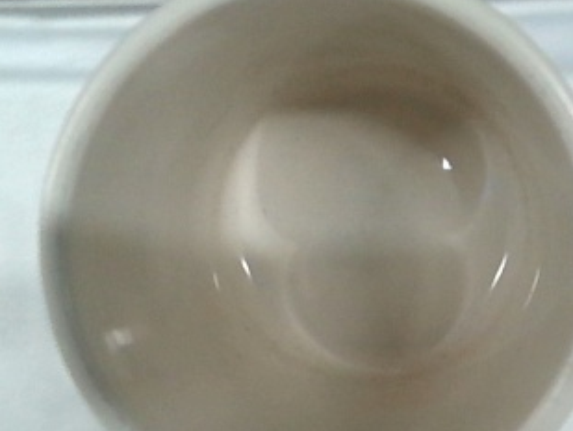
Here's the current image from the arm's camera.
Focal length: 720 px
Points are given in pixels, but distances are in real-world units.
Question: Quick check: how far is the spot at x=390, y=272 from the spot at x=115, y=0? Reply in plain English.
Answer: It's about 174 millimeters.

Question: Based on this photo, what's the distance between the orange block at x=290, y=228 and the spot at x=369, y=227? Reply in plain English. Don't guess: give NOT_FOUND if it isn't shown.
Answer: NOT_FOUND

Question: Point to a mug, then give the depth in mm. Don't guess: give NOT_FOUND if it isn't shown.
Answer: x=329, y=240, 193 millimeters

